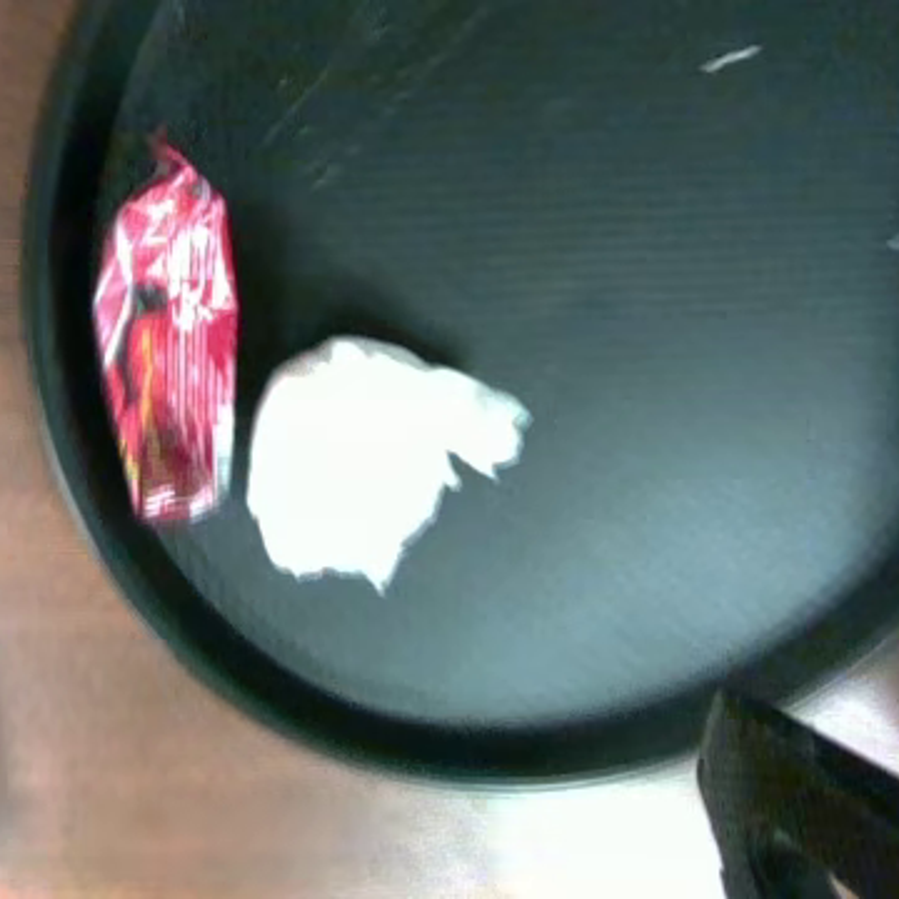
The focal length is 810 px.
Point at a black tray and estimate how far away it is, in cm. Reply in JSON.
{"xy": [590, 216], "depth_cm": 26.0}
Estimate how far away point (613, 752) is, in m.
0.324
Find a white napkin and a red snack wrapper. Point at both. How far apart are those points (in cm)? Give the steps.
White napkin: at (368, 415), depth ≈ 24.8 cm
Red snack wrapper: at (163, 298), depth ≈ 21.9 cm
Difference in the image plane ≈ 6.4 cm
Depth difference = 24.8 − 21.9 = 2.9 cm
Straight-line distance = √(difference in the image plane² + depth difference²) = √(6.4² + 2.9²) = 7.0 cm
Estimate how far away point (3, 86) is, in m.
0.229
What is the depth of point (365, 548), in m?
0.259
